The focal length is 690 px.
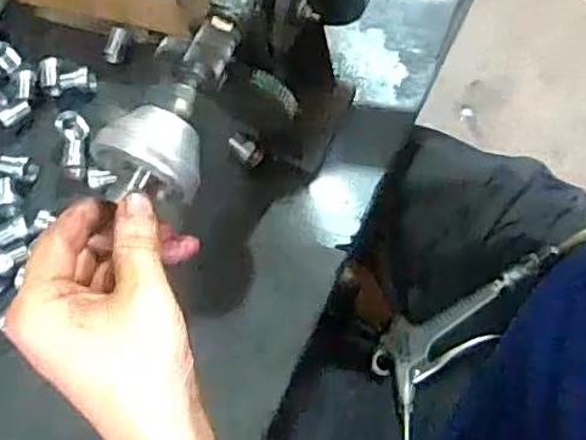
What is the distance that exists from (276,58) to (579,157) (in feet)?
3.053

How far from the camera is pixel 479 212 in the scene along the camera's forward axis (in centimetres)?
60.4

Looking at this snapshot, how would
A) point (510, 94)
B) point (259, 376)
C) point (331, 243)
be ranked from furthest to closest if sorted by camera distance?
point (510, 94) → point (331, 243) → point (259, 376)

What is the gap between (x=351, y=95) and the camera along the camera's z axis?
0.531 metres

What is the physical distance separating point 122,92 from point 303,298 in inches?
8.85

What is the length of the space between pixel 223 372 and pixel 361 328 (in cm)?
23.6

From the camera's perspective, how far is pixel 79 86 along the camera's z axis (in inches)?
21.28

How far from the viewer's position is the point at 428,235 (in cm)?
61.8

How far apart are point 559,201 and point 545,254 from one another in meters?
0.079

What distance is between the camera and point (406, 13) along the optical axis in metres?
0.566

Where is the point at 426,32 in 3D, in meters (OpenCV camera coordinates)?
(0.109, -0.154, 0.558)

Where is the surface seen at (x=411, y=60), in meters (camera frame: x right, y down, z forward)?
(0.095, -0.128, 0.547)

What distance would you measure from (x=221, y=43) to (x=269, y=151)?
15.2 cm

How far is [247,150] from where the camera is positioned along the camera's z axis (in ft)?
1.645

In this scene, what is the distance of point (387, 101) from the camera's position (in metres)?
0.534

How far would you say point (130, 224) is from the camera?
0.312 meters

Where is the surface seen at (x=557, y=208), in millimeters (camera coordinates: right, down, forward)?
(240, -11, 616)

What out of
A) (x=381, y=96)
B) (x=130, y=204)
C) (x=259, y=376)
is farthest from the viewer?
(x=381, y=96)

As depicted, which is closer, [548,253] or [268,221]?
[268,221]

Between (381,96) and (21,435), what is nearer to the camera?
(21,435)

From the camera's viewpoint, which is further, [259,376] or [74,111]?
[74,111]

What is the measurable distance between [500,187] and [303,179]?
0.197 metres

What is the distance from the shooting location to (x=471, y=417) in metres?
0.512
